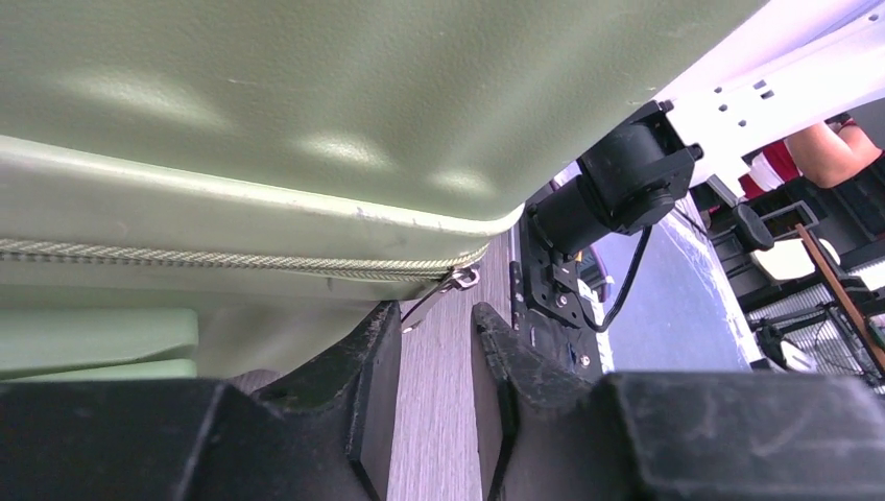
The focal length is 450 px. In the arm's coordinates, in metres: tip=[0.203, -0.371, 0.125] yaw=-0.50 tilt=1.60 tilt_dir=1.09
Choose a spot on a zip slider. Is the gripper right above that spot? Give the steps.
Zip slider: pixel (462, 277)
Going straight down, the gripper lands at: (434, 307)
Gap right in the image ≈ -0.004 m
Gap up in the image ≈ -0.002 m
Image right, in the arm's axes = (cos(yaw), sin(yaw)) = (cos(-0.50), sin(-0.50)) = (0.878, -0.479)
Image up, in the arm's axes = (-sin(yaw), cos(yaw)) = (0.479, 0.878)
Move = gap right · image right + gap up · image up = -0.004 · (0.878, -0.479) + (-0.002) · (0.479, 0.878) = (-0.004, 0.000) m
Goal = tip + move = (0.203, -0.371) + (-0.004, 0.000) = (0.199, -0.371) m
Distance to move = √((-0.004)² + 0.000²) = 0.004 m
Lined up (within 0.02 m)? 0.004 < 0.02, so yes
